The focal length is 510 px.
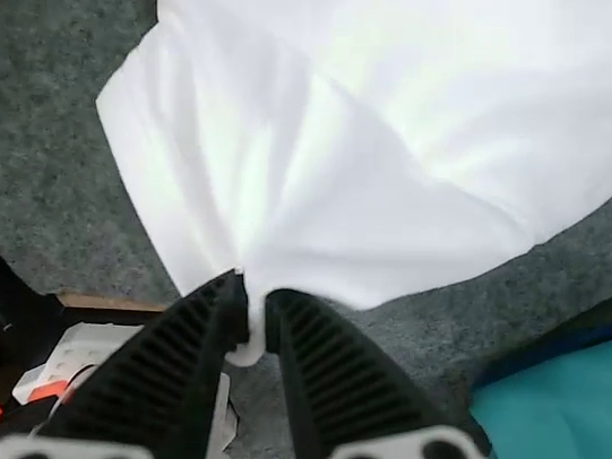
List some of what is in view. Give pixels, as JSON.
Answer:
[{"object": "white shirt", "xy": [384, 124]}]

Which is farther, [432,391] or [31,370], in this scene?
[432,391]

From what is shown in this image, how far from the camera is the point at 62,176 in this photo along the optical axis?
8.59 inches

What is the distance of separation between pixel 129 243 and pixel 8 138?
0.07 m

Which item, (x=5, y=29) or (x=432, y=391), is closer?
(x=5, y=29)

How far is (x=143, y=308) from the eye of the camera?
24.8 cm

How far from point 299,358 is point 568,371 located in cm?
15.8

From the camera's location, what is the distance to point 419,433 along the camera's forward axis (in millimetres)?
82

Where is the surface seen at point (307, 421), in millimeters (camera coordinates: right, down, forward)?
(0, 33, 89)

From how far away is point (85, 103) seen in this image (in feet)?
0.68

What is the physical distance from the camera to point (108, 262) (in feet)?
0.77

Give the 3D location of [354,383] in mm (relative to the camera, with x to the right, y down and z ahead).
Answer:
(9, 28, 95)

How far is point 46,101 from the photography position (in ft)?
0.68

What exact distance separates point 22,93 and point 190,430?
17.4 centimetres

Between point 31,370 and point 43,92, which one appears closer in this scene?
point 43,92

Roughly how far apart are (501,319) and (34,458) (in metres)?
0.23

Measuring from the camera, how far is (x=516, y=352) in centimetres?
26.6

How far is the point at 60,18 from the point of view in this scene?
0.19 meters
